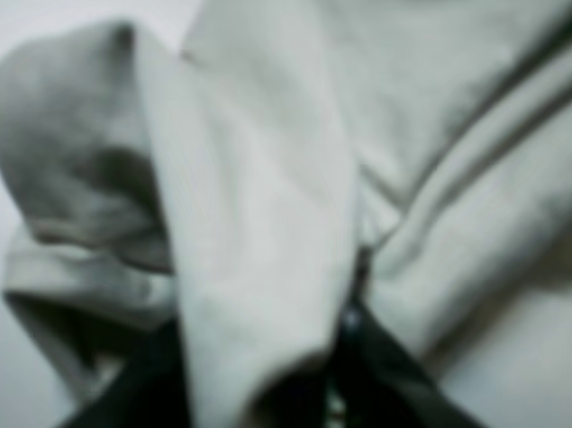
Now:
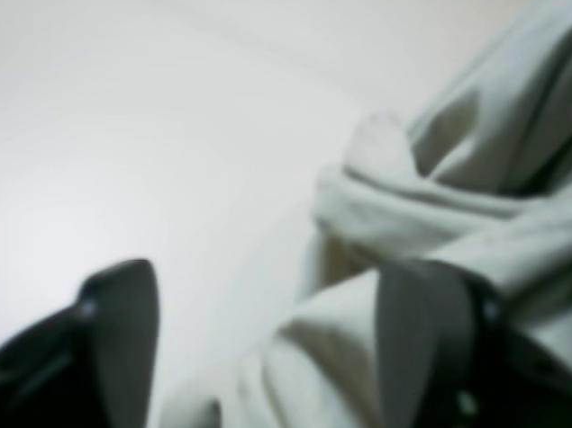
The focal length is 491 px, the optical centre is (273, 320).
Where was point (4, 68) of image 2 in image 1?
out of view
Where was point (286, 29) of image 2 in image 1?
out of view
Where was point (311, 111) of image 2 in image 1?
out of view
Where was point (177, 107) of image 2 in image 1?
out of view
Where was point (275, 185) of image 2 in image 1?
out of view
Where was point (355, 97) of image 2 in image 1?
out of view
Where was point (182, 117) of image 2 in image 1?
out of view
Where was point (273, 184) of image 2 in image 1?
out of view
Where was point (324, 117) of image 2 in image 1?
out of view
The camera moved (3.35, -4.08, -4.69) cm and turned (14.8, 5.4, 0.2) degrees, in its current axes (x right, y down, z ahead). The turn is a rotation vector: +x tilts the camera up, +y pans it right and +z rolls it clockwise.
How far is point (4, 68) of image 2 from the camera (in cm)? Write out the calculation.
Match in image 1: out of view, so can't triangulate
Estimated depth ≈ 24.6 cm
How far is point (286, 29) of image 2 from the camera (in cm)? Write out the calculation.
Match in image 1: out of view, so can't triangulate
Estimated depth ≈ 30.7 cm
